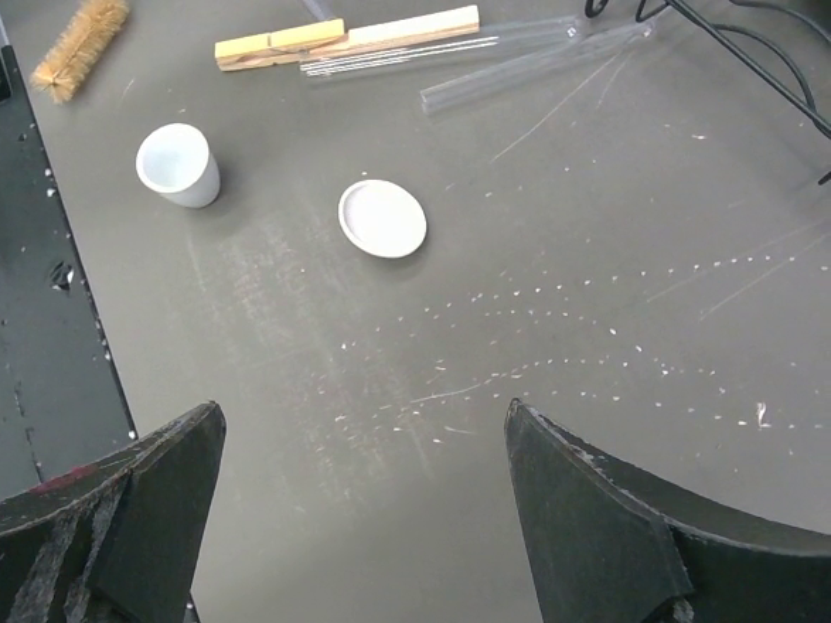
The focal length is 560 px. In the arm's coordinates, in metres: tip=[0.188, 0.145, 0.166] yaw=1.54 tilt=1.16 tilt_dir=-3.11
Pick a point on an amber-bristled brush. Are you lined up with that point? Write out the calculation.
Amber-bristled brush: pixel (99, 20)
Where the gripper would land if lowered straight down: (406, 462)
Error right in the image ≈ -0.217 m
Error up in the image ≈ 0.309 m
Image right, in the arm's axes = (cos(yaw), sin(yaw)) = (cos(1.54), sin(1.54)) = (0.031, 1.000)
Image up, in the arm's axes = (-sin(yaw), cos(yaw)) = (-1.000, 0.031)
Move = error right · image right + error up · image up = -0.217 · (0.031, 1.000) + 0.309 · (-1.000, 0.031) = (-0.316, -0.207) m
New position = tip + move = (0.188, 0.145) + (-0.316, -0.207) = (-0.128, -0.062) m
Length of the move = √((-0.316)² + (-0.207)²) = 0.378 m
Lined up (within 0.02 m)? 0.378 ≥ 0.02, so no
